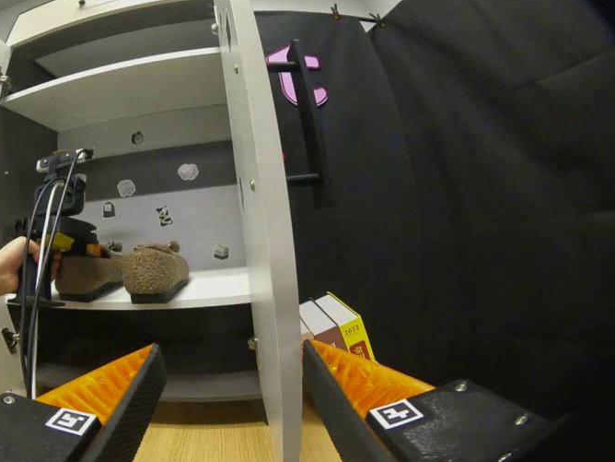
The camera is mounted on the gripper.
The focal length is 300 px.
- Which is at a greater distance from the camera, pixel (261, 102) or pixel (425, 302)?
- pixel (425, 302)
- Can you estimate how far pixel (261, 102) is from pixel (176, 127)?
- ~601 mm
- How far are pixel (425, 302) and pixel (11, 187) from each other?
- ~1160 mm
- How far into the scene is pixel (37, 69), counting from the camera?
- ~346 mm
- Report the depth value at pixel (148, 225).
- ~621 mm
